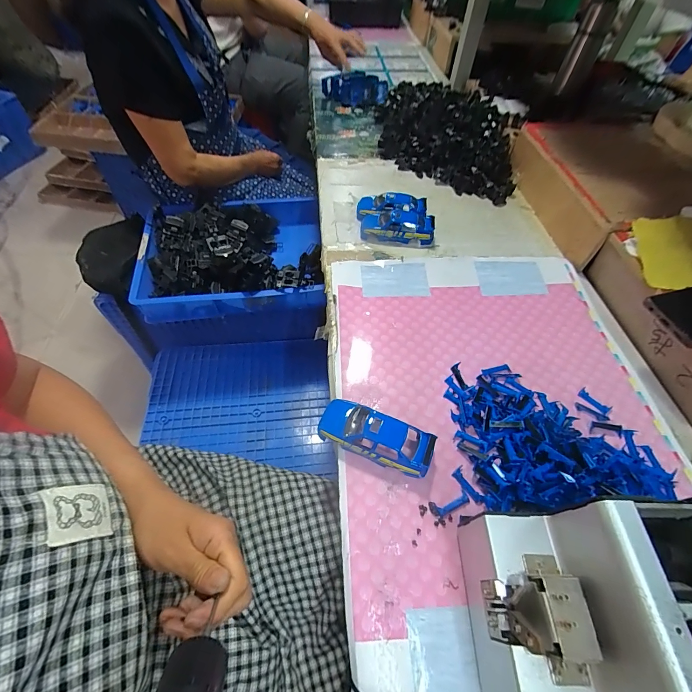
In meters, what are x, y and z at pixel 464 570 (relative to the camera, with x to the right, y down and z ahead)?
(0.115, 0.217, 0.332)

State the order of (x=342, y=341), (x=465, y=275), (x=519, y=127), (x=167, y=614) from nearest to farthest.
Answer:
(x=167, y=614), (x=342, y=341), (x=465, y=275), (x=519, y=127)

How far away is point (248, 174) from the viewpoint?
102.3 cm

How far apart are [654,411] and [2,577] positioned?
0.63m

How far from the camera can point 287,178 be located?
115.1 cm

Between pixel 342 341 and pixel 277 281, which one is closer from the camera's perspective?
pixel 342 341

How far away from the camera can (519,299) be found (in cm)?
54.5

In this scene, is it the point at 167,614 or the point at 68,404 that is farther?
the point at 68,404

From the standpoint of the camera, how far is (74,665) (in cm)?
20.4

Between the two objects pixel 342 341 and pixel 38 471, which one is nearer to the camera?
pixel 38 471

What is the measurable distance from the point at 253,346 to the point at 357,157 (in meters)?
0.58

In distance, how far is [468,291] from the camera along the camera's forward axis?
0.55 m

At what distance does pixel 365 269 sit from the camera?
57.1 cm

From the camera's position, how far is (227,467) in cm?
47.0

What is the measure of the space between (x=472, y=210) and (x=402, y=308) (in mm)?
319

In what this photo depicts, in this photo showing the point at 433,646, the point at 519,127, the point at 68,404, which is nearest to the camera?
the point at 433,646

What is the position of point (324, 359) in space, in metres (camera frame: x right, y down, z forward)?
(-0.063, 0.040, 1.002)

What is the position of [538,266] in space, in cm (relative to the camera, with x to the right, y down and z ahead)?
(32.3, -13.2, 57.4)

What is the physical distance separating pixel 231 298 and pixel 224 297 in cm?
1.6

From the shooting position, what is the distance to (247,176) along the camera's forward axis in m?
1.02

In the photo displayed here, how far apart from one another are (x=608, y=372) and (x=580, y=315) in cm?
10.0

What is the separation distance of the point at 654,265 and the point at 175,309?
0.89 meters

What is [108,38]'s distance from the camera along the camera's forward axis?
2.385ft
